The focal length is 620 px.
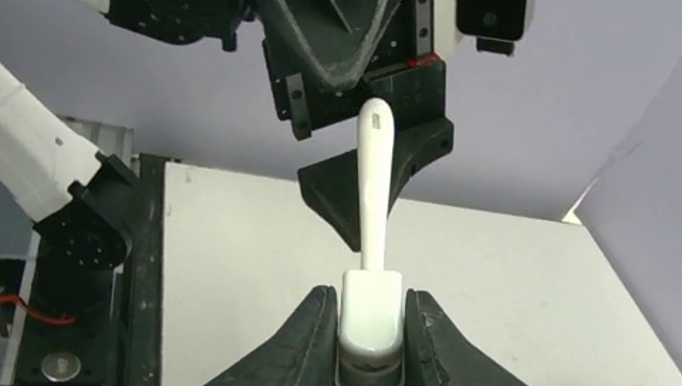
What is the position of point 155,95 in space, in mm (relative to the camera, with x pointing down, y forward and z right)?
(-121, 800, -231)

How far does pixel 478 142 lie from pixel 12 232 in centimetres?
63.4

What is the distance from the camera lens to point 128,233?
0.521 meters

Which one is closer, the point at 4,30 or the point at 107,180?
the point at 107,180

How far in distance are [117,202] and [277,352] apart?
1.483ft

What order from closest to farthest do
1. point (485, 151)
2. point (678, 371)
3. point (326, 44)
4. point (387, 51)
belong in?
1. point (326, 44)
2. point (387, 51)
3. point (678, 371)
4. point (485, 151)

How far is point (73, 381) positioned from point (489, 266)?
55.9 cm

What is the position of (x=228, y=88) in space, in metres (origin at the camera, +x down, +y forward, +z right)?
(-0.133, 0.811, -0.143)

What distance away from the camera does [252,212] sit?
0.790 m

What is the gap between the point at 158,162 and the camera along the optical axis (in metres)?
0.806

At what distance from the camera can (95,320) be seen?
577 mm

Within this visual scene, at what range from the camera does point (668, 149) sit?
0.912 metres

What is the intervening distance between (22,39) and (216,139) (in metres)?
0.253

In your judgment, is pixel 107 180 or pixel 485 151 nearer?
pixel 107 180

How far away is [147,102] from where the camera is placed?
0.804 m

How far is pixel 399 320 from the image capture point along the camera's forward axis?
0.129 meters

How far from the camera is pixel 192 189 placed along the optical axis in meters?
0.785

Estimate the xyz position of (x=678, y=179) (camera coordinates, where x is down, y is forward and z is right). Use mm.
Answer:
(-21, 889, 505)

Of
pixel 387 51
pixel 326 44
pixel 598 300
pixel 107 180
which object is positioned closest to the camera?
pixel 326 44

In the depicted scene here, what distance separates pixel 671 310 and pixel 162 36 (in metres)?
0.806

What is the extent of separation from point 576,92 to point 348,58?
0.760 m

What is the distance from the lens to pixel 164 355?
23.03 inches

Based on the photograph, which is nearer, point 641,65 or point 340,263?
point 340,263
